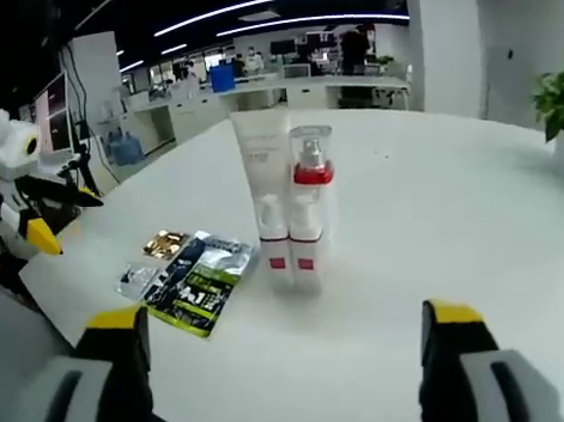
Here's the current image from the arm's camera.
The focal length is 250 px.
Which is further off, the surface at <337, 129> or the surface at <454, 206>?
The surface at <337, 129>.

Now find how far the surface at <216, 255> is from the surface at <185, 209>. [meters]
Approximately 0.165m.

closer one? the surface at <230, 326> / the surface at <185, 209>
The surface at <230, 326>.

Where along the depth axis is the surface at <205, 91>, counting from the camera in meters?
Approximately 2.831m.

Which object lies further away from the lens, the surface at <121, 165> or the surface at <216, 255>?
The surface at <121, 165>.

